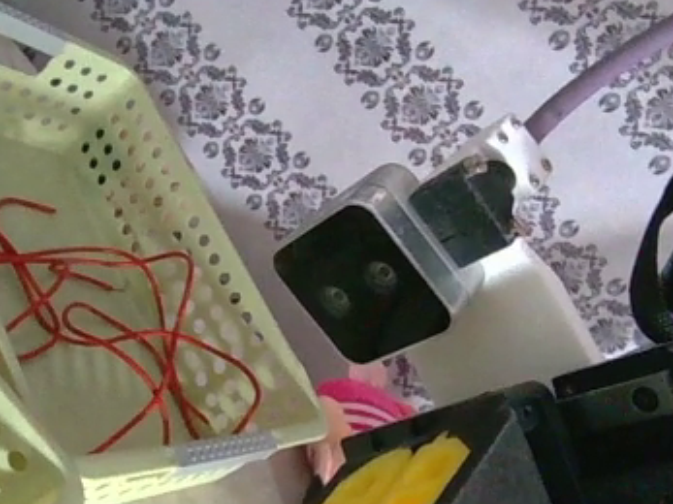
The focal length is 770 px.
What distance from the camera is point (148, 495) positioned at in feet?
1.286

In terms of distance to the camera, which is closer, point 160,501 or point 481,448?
point 481,448

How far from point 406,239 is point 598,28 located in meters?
0.460

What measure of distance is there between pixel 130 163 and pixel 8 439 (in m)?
0.292

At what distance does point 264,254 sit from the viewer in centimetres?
67.5

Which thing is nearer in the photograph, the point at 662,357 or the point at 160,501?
the point at 662,357

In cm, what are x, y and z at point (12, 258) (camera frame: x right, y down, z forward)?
(-18.0, 0.3, 41.0)

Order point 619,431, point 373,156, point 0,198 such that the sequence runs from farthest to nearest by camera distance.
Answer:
point 373,156 → point 0,198 → point 619,431

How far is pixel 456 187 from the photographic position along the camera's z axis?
0.616 feet

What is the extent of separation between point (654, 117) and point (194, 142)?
36.4 centimetres

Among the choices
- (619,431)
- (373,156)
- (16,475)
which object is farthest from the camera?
(373,156)

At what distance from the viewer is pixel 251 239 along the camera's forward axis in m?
0.675

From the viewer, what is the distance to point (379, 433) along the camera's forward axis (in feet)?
0.700

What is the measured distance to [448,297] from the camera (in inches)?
7.51

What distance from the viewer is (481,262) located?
0.198m

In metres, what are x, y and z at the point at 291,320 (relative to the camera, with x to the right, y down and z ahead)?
(-0.040, 0.062, 0.677)

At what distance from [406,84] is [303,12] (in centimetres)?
10.1

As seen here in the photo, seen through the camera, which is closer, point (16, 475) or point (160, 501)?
point (16, 475)

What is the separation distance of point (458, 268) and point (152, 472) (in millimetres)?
160

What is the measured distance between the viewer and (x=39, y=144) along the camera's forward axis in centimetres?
52.0

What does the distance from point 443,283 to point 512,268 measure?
0.78 inches

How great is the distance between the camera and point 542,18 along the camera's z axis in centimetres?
59.0

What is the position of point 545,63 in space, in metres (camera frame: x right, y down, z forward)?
(0.154, -0.140, 0.596)
